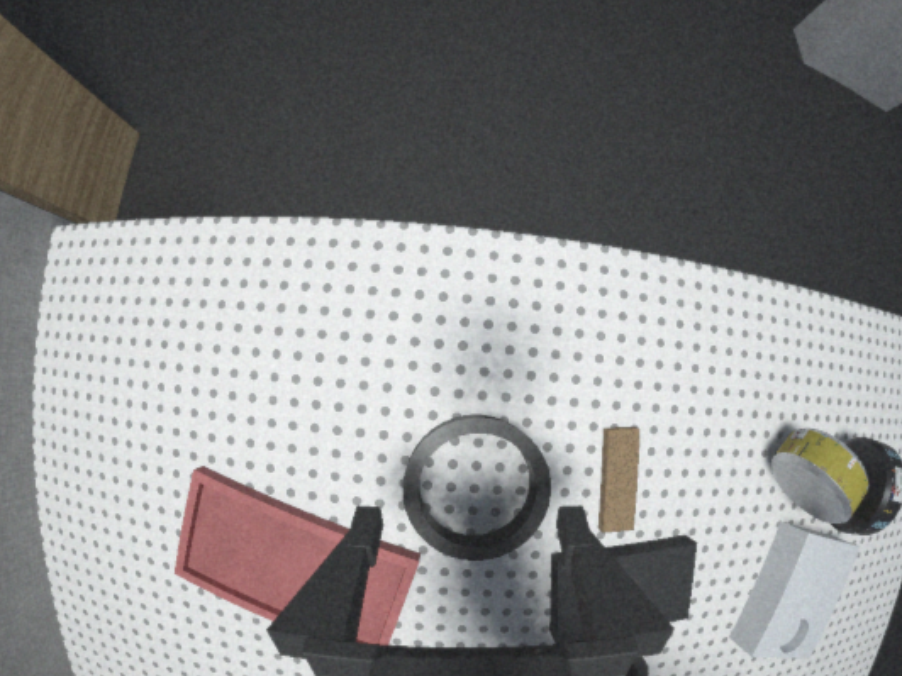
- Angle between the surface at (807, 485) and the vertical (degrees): 0
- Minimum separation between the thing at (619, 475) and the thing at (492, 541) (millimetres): 43
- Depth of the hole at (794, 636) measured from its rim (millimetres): 13
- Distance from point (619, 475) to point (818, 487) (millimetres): 158
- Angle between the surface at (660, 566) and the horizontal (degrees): 0
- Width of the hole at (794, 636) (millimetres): 36
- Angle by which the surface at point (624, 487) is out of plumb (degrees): 90
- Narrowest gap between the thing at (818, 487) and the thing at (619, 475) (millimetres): 120
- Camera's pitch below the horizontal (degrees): 85
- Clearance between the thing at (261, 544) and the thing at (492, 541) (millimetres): 16
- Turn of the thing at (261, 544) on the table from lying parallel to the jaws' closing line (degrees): 20
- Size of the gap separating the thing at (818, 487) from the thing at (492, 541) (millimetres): 186
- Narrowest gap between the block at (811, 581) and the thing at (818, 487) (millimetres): 13
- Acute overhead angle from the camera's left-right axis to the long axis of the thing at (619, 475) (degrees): 89
